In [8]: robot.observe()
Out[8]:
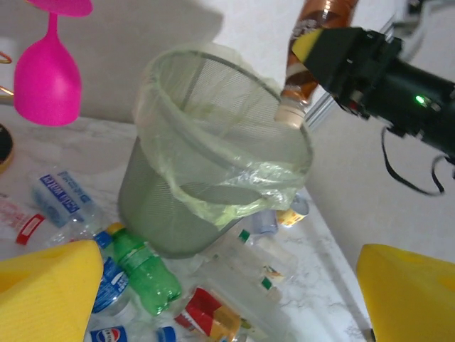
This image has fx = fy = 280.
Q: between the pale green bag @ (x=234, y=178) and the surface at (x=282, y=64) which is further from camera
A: surface at (x=282, y=64)
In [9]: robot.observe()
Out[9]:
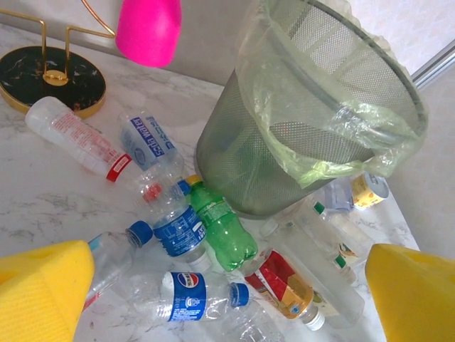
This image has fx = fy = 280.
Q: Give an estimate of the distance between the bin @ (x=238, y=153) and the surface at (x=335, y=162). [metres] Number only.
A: 0.129
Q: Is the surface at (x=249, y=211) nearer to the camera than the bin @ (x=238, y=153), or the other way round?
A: bin @ (x=238, y=153)
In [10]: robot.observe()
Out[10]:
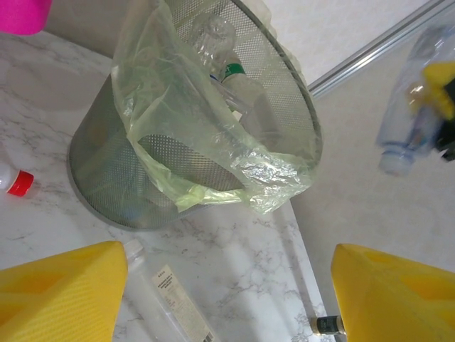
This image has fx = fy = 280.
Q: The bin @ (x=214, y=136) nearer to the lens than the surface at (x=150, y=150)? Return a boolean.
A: True
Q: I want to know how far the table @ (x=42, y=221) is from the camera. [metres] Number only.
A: 0.350
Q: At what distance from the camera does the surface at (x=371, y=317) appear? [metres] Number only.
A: 0.070
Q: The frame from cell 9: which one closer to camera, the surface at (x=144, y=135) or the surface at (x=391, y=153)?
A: surface at (x=391, y=153)
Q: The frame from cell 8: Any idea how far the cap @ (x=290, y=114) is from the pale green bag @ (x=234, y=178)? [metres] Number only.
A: 0.095
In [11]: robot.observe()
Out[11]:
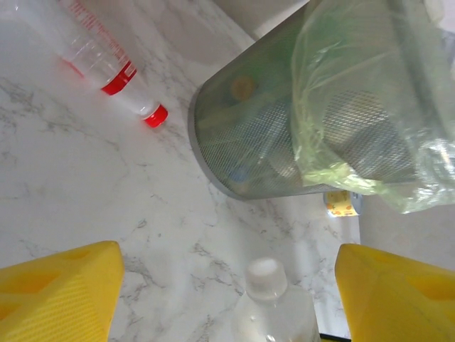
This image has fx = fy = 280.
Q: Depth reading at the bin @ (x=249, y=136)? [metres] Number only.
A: 0.336
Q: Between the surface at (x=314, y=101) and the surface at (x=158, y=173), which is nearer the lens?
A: surface at (x=314, y=101)
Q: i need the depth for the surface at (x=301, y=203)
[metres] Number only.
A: 0.583
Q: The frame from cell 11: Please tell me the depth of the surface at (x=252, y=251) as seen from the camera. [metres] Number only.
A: 0.444
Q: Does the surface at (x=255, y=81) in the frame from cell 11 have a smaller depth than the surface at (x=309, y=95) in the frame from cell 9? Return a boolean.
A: False
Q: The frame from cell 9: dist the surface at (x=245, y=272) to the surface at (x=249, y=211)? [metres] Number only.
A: 0.098
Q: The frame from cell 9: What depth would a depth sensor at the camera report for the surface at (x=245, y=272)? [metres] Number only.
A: 0.426
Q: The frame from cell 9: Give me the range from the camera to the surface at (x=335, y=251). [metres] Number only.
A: 0.493
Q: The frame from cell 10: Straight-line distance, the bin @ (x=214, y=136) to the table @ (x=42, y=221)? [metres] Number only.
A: 0.277
